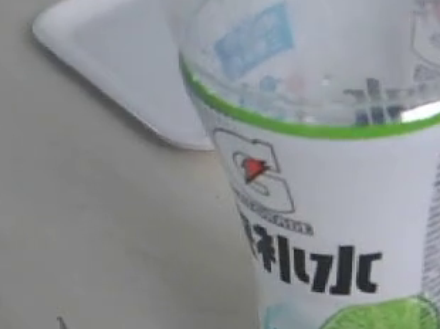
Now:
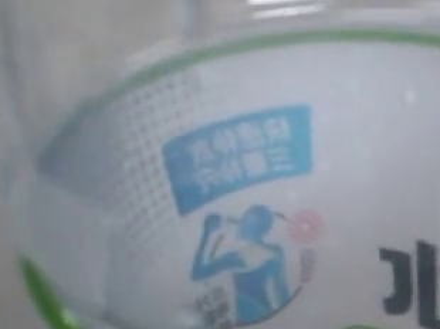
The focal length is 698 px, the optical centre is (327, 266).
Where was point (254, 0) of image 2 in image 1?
out of view
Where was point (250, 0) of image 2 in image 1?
out of view
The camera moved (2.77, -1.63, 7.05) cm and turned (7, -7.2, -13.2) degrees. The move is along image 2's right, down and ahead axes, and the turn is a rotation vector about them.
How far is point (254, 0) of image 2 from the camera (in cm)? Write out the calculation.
Match in image 1: out of view, so can't triangulate
Estimated depth ~ 48.7 cm
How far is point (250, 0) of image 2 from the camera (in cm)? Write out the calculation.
Match in image 1: out of view, so can't triangulate
Estimated depth ~ 48.7 cm
